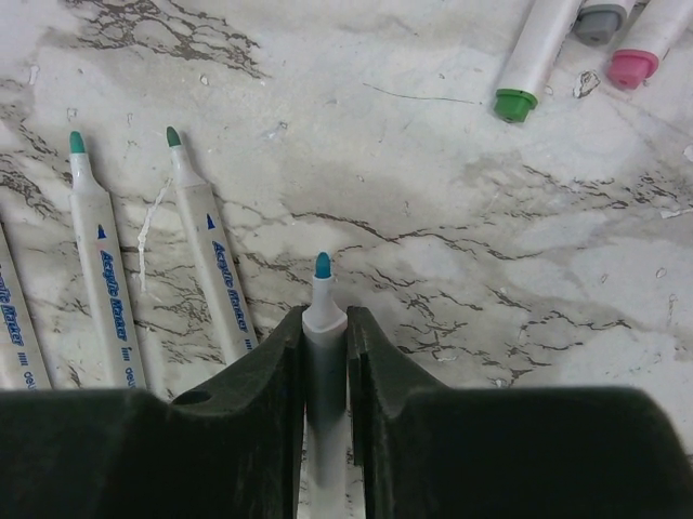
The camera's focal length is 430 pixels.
- So how far away from us is the spot at (261, 168) in this picture? Tell me briefly.
- 14.4 centimeters from the camera.
- For this image, determine the depth of the spot at (280, 262). Tell me briefly.
- The spot at (280, 262) sits about 15.1 centimeters away.
- How far away from the viewer does the spot at (674, 384) sit? Tell me briefly.
- 15.1 centimeters.
- Please tell me the depth of the spot at (206, 287) as seen from the camera. Tell me briefly.
- 14.4 centimeters, roughly.
- Please report the distance between the lens and the spot at (580, 159). Tell me briefly.
- 13.7 centimeters from the camera.
- I want to know how far the spot at (275, 207) is from the camera. Tell me briefly.
- The camera is 14.7 centimeters from the spot at (275, 207).
- What's the distance between the spot at (275, 207) and the spot at (674, 384)? Tell me briefly.
- approx 15.5 centimeters
- Let me know the depth of the spot at (216, 111). Tell me briefly.
- Depth: 14.1 centimeters.
